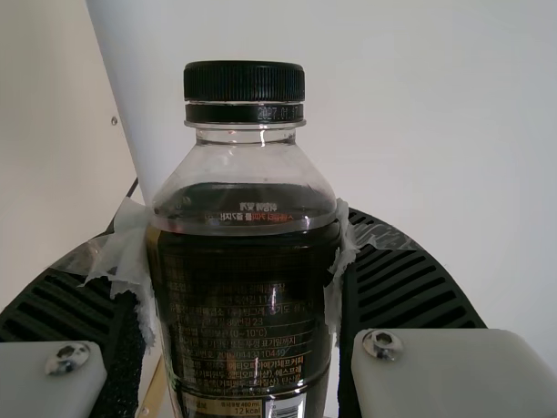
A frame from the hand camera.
Straight-line distance, the spot at 531,76 to the spot at 192,93?
[A] 52.8 cm [B] 22.9 cm [C] 34.8 cm
-> A
How far does the camera sit from the spot at 499,154?
[A] 84.3 cm [B] 54.6 cm [C] 130.0 cm [D] 200.6 cm
-> B
Let me know the depth of the spot at 211,101.
[A] 100.1 cm [B] 21.2 cm [C] 46.1 cm [D] 9.8 cm
-> D
Estimate the camera's range to the spot at 192,93.
[A] 6.2 cm [B] 10.1 cm
-> B
how far apart the spot at 379,69 and the spot at 415,83
[A] 3.2 cm [B] 5.4 cm [C] 9.1 cm
-> B
What's the distance to the spot at 415,83 from the camera position?
[A] 14.2 cm [B] 49.0 cm [C] 26.4 cm
-> B
distance camera the spot at 379,69
[A] 103.4 cm [B] 470.6 cm [C] 48.5 cm [D] 220.6 cm
-> C
